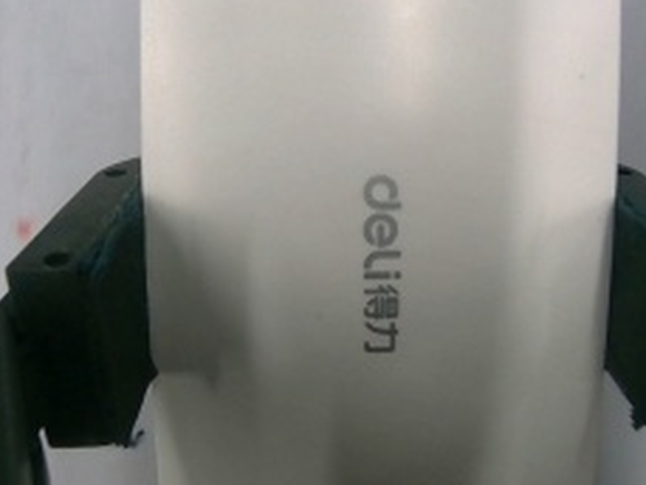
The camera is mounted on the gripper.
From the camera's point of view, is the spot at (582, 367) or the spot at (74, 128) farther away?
Between the spot at (74, 128) and the spot at (582, 367), the greater distance from the camera belongs to the spot at (74, 128).
